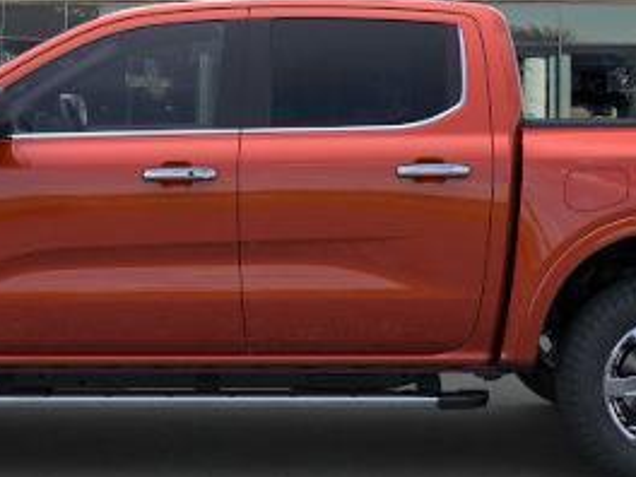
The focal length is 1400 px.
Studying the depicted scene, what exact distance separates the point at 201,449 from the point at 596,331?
72.0 inches

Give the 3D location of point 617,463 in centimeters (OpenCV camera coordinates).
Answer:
(112, 84, 539)

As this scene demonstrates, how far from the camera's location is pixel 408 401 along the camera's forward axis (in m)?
5.27

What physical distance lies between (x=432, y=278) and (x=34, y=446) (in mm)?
2041

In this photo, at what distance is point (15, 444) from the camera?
6235 mm

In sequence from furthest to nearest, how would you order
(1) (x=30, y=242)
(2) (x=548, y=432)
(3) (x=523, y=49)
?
1. (3) (x=523, y=49)
2. (2) (x=548, y=432)
3. (1) (x=30, y=242)

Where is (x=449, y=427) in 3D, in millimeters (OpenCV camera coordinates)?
(612, 879, 6689)

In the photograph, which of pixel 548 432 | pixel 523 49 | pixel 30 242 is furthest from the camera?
pixel 523 49

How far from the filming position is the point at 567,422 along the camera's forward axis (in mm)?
5422

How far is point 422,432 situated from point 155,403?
5.72ft

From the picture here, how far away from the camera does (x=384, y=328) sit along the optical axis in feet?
17.5

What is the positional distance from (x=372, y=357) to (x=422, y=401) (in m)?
0.26

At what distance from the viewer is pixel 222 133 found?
17.6 ft

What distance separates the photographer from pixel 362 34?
5559 mm

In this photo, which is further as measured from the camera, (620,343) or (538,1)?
(538,1)

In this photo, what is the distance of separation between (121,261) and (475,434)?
2.09 meters

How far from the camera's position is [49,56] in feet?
17.8

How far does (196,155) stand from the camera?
5282mm

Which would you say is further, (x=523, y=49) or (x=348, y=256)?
(x=523, y=49)

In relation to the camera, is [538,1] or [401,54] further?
[538,1]

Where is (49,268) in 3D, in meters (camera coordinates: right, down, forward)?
(-1.01, 0.11, 5.25)

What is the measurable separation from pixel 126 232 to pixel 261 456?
1.32m

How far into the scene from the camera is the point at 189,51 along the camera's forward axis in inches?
217
